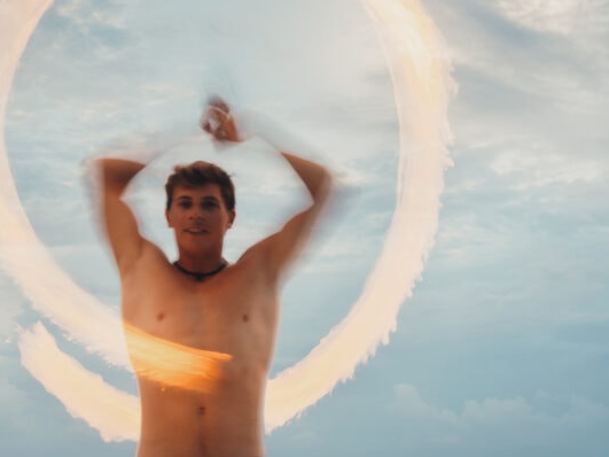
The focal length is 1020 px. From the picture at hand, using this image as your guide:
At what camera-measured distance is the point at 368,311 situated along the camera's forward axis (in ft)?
24.3

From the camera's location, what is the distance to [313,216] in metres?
6.05

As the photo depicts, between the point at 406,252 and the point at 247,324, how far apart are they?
206cm

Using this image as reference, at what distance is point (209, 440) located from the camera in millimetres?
5418

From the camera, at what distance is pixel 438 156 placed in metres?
7.62

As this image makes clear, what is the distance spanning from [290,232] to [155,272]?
827 millimetres

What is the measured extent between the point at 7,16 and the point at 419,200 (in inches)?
133

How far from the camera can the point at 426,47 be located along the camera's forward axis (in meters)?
7.97

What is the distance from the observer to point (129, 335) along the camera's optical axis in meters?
5.81

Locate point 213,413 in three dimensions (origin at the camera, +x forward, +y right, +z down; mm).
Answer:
(5457, -482, 984)

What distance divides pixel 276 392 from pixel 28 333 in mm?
1809

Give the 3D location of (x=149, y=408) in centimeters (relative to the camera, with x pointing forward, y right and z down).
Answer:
(562, -85, 99)

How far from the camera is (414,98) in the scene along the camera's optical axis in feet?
25.7

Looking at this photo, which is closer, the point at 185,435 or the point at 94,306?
the point at 185,435

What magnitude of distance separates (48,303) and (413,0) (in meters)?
3.63

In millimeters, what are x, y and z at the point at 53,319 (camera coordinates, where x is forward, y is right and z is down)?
(7064, -1755, 642)

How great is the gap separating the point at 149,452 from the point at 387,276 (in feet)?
8.32

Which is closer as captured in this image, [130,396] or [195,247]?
[195,247]

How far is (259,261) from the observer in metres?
5.93

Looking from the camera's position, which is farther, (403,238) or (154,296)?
(403,238)

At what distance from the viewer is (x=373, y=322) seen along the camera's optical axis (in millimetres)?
7374
